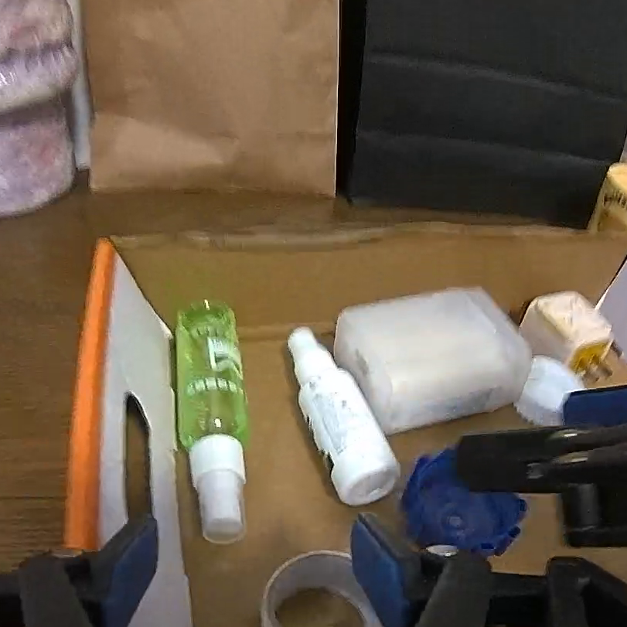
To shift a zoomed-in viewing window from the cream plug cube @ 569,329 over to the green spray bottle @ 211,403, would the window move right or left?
left
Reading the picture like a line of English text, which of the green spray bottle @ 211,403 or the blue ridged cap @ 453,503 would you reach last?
the blue ridged cap
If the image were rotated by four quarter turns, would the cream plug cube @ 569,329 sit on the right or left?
right
